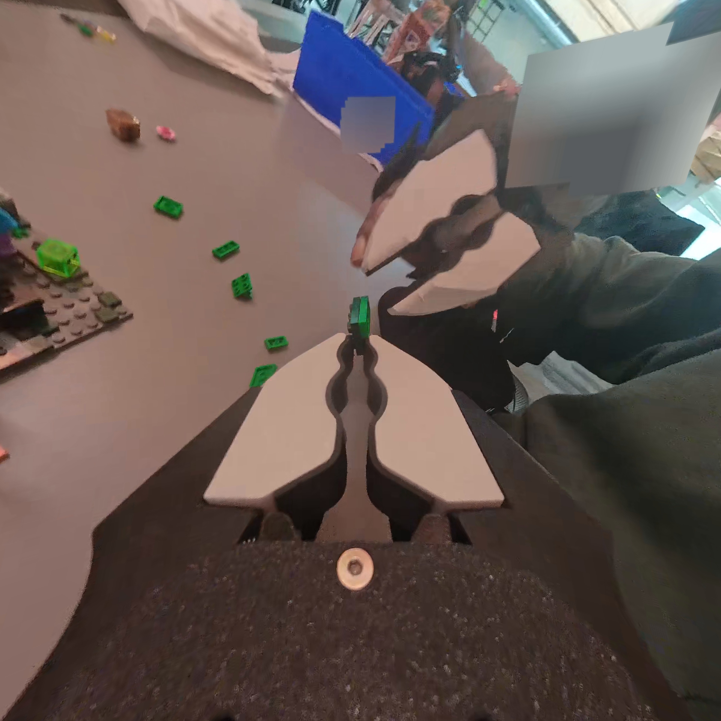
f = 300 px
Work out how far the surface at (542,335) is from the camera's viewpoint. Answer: 37.2 cm
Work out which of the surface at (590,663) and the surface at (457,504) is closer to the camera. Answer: the surface at (590,663)
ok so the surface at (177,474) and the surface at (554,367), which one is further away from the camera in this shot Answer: the surface at (554,367)
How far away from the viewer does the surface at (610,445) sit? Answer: 23.0 cm
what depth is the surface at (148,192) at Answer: 23.7 cm
